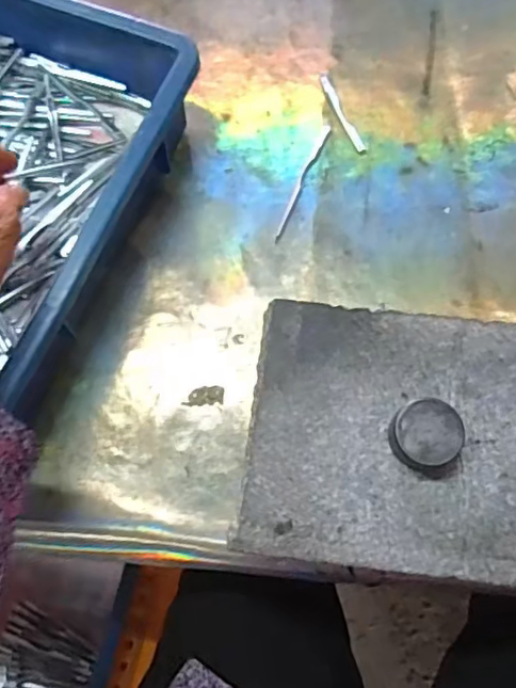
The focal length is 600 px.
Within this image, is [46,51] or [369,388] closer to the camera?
[369,388]

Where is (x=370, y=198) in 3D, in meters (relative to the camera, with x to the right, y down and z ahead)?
(0.087, -0.113, 0.466)

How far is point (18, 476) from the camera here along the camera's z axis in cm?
31.7

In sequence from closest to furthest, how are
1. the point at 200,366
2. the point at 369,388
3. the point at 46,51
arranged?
the point at 369,388
the point at 200,366
the point at 46,51

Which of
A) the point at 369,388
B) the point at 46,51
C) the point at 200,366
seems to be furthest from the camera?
the point at 46,51

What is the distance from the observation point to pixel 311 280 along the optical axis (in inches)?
17.47

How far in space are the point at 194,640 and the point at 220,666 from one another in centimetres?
2.7

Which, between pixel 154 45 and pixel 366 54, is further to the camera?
pixel 366 54

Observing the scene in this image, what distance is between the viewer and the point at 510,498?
33.9cm

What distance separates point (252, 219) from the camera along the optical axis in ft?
1.516

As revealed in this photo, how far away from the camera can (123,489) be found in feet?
1.319

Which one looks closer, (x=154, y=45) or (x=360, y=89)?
(x=154, y=45)

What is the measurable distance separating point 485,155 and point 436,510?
291 millimetres

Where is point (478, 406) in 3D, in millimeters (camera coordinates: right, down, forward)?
(130, 37, 355)

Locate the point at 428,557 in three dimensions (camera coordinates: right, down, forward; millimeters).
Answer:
(93, 117, 331)

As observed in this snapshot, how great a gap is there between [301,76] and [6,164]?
25.4cm

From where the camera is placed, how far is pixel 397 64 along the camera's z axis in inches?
19.99

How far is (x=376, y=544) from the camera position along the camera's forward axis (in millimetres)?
333

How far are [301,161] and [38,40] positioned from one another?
9.06 inches

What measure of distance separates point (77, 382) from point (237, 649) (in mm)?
241

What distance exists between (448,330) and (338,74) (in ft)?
0.858

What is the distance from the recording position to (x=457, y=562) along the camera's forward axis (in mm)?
331

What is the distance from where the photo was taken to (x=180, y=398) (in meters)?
0.421
